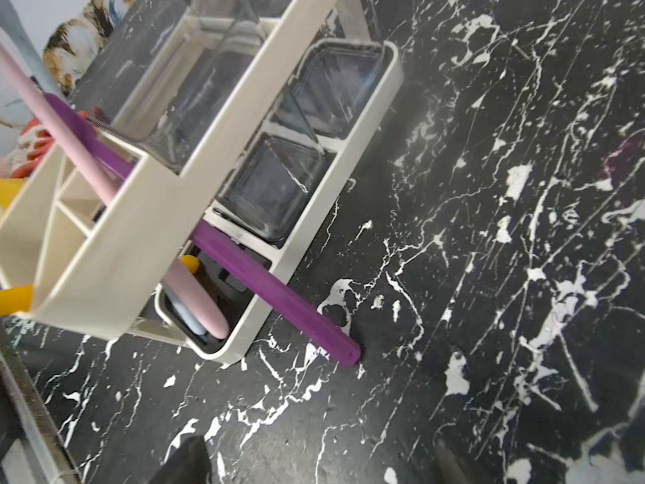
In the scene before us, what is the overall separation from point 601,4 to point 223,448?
1.059ft

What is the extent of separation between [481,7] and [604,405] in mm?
233

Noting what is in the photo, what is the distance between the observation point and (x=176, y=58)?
17.8 centimetres

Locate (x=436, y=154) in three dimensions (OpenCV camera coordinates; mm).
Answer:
(69, -49, 206)

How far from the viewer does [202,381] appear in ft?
0.690

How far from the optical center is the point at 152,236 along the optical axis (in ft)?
0.432

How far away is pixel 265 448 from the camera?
177mm

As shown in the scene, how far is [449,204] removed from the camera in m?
0.190

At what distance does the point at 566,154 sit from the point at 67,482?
14.58 inches

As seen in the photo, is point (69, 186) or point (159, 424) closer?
point (69, 186)

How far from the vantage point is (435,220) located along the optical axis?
0.189m

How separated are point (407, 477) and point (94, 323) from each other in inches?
5.79

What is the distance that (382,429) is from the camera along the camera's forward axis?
0.158m

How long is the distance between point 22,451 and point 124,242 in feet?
0.852

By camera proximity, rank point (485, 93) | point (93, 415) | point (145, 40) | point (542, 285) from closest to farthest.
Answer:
1. point (542, 285)
2. point (485, 93)
3. point (93, 415)
4. point (145, 40)

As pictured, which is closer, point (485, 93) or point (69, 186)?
point (69, 186)

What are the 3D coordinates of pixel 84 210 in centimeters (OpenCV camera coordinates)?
(-9.8, -1.2, 13.7)

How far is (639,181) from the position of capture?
15.7cm

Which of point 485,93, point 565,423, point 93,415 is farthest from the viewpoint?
point 93,415

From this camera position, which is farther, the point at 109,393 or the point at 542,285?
the point at 109,393

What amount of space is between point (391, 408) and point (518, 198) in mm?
120

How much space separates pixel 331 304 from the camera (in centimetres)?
19.5

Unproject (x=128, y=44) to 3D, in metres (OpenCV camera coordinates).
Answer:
(-0.259, -0.244, 0.456)
